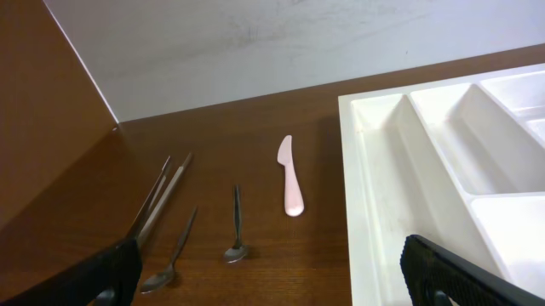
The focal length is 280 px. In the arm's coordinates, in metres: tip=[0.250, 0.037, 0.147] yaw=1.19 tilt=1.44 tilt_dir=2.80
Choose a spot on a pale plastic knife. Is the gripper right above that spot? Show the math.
Pale plastic knife: at (294, 205)
Going straight down, the gripper lands: below the picture
Gap right in the picture ≈ -0.013 m
Gap up in the picture ≈ 0.169 m
Picture right, in the arm's axes = (cos(yaw), sin(yaw)) = (cos(1.19), sin(1.19)) = (0.372, 0.928)
Picture up, in the arm's axes = (-sin(yaw), cos(yaw)) = (-0.928, 0.372)
Move = gap right × picture right + gap up × picture up = -0.013 × (0.372, 0.928) + 0.169 × (-0.928, 0.372) = (-0.162, 0.051) m
Target = tip + move = (0.250, 0.037) + (-0.162, 0.051) = (0.088, 0.088) m
Length of the move = √((-0.162)² + 0.051²) = 0.170 m
Lined up (within 0.02 m)? 0.170 ≥ 0.02, so no
